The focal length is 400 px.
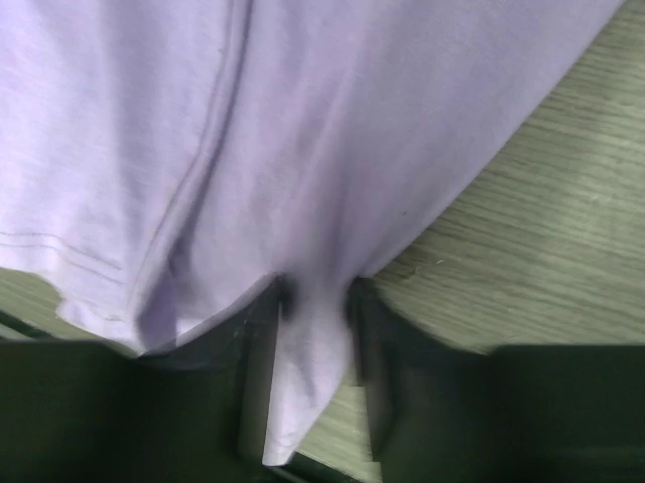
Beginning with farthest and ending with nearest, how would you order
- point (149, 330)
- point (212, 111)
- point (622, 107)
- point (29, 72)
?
point (149, 330) > point (29, 72) > point (212, 111) > point (622, 107)

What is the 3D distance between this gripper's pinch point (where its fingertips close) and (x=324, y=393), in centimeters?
5.1

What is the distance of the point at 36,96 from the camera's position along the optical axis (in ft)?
0.521

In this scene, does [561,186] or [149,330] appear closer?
[561,186]

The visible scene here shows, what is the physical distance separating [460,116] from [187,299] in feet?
0.444

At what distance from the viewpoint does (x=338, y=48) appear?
11.4cm

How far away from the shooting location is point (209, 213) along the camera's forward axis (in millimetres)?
155

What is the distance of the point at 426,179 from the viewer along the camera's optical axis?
0.405ft

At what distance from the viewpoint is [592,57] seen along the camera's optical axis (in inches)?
4.10

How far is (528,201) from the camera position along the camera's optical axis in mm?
122

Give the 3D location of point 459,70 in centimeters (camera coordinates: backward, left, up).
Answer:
(-10.8, -3.7, 4.7)

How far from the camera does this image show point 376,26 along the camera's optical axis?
0.108m

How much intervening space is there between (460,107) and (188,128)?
0.092 meters

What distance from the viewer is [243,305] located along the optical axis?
0.112 metres

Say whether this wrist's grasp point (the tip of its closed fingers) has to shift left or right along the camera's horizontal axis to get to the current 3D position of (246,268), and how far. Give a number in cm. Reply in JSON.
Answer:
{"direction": "left", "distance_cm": 2.8}

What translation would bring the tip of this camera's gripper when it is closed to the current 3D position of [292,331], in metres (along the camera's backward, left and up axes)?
(-0.008, 0.010, -0.018)

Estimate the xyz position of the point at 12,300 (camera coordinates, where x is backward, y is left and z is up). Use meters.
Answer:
(-0.228, 0.182, -0.035)

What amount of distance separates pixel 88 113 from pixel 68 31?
0.028m

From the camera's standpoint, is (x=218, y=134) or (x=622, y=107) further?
(x=218, y=134)

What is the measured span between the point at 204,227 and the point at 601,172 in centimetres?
13.7

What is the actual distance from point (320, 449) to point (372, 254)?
0.368 feet

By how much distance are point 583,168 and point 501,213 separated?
25mm

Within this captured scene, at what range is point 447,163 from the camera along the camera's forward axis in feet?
0.394

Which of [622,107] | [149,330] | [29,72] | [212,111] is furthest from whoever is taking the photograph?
[149,330]

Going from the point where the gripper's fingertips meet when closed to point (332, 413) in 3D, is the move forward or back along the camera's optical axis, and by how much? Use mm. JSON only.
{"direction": "forward", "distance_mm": 31}

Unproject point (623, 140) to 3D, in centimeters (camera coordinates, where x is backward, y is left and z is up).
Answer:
(-10.8, -8.3, 2.8)

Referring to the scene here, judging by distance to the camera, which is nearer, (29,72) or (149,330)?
(29,72)
